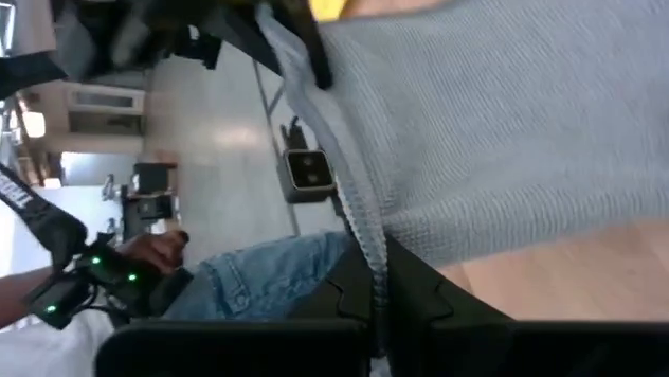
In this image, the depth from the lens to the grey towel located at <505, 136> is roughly 15.1 centimeters.
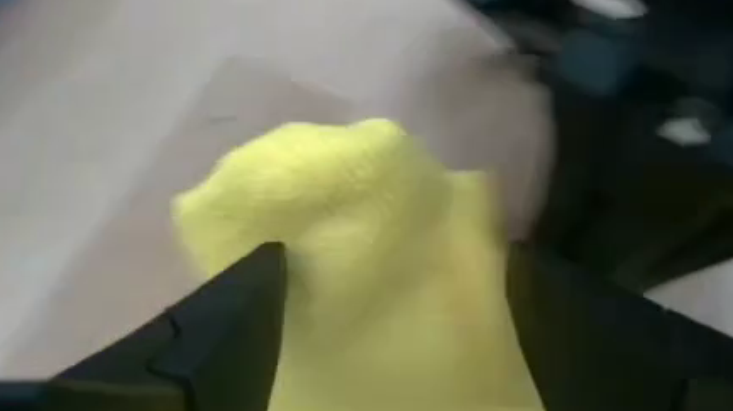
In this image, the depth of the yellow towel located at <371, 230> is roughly 12.8 centimeters.
